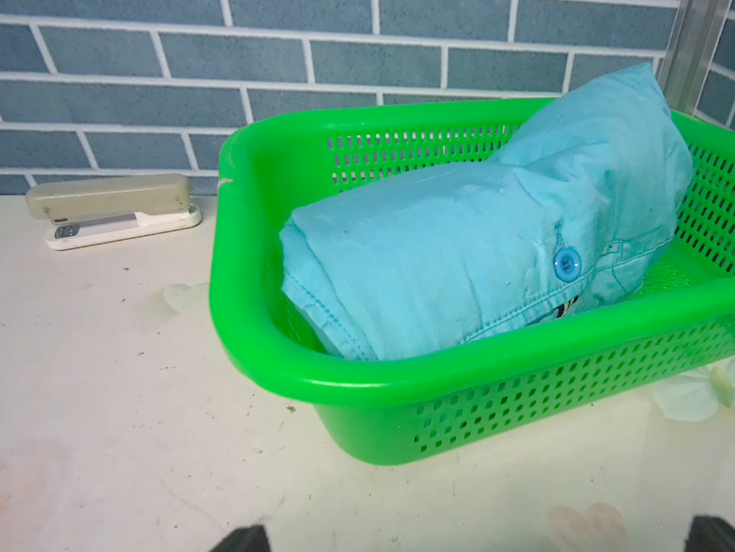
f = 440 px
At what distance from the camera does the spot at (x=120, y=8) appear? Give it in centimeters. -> 42.3 centimeters
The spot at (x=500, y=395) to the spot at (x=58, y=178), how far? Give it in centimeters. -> 49.8 centimeters
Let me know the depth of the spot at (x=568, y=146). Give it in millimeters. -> 226 millimeters
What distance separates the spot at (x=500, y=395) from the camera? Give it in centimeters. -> 19.2 centimeters
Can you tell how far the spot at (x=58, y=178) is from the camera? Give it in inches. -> 20.2 inches
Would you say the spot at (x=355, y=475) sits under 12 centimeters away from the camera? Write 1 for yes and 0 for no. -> 0
